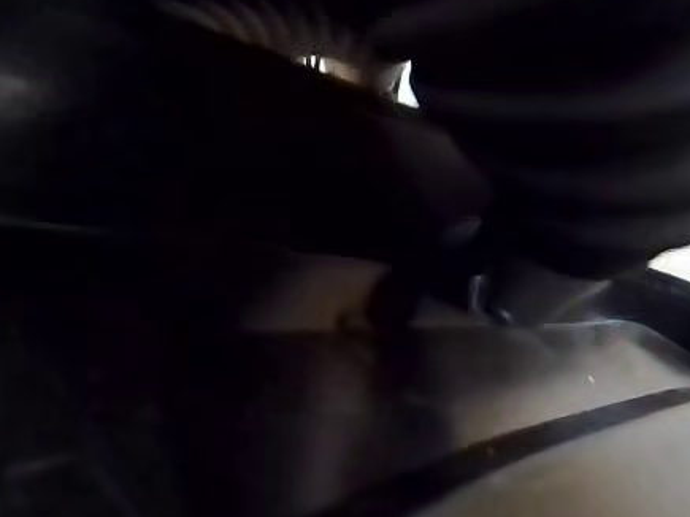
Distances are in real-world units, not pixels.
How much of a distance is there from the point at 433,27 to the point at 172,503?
0.08 m

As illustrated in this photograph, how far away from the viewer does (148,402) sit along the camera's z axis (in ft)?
0.27

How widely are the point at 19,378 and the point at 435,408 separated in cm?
8.1

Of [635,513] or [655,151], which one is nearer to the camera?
[655,151]

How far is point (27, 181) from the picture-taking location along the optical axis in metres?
0.08

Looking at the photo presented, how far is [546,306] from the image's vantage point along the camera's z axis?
145mm

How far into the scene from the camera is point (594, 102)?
0.07m

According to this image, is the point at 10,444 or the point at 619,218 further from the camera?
the point at 619,218

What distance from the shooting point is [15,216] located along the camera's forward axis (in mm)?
76

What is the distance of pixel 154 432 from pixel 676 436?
134 mm

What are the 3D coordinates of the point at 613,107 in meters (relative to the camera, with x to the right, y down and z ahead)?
(0.033, -0.019, 0.069)

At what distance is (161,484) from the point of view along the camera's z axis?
0.07 meters

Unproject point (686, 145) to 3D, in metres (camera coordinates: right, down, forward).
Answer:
(0.045, -0.014, 0.072)

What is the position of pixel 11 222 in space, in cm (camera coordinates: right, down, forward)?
(-5.3, -0.6, 7.6)

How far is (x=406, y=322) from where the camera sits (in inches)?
5.29

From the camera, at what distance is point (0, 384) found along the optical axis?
2.74 inches

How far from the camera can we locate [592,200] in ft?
0.28

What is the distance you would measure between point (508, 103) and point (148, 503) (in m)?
0.08

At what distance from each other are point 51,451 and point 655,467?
13.0 centimetres

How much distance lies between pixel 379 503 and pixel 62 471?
0.05m
